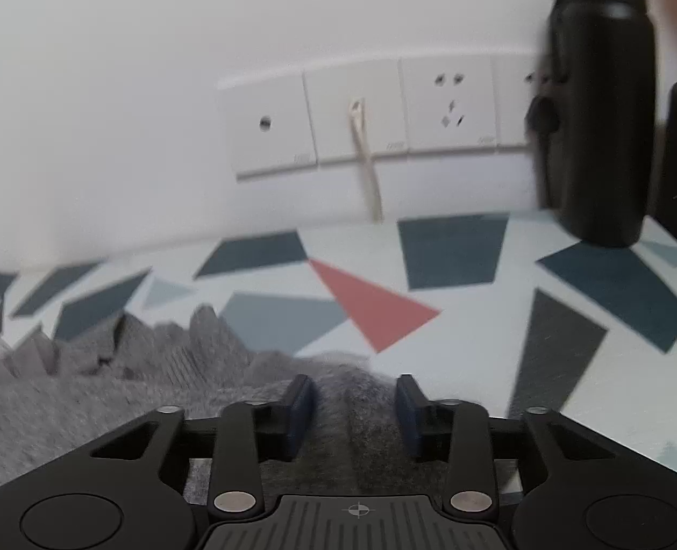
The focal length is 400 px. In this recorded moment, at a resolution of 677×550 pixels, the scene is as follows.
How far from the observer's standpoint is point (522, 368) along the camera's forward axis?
0.654ft

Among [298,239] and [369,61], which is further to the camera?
[298,239]

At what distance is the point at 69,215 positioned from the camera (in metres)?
0.426

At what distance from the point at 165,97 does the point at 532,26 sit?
0.359 metres

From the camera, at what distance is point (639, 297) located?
0.224 metres

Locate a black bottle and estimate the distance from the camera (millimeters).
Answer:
(604, 96), 230 millimeters

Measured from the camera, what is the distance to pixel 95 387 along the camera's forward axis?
17.8 centimetres

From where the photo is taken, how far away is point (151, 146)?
1.233 ft

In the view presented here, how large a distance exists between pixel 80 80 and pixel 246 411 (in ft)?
1.444

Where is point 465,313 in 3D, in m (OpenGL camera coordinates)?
(0.082, -0.025, -0.247)

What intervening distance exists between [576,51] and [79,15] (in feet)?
1.566

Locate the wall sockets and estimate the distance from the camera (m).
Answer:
(356, 124), 0.345 m

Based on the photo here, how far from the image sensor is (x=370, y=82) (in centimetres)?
32.7

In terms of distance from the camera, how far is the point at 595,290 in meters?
0.240

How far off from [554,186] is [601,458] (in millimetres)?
343

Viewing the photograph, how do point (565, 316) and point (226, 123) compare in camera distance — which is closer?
point (565, 316)

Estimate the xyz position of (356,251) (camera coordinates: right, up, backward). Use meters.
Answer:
(0.016, 0.020, -0.342)

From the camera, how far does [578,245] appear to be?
0.291m

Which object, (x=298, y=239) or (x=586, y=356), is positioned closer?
(x=586, y=356)
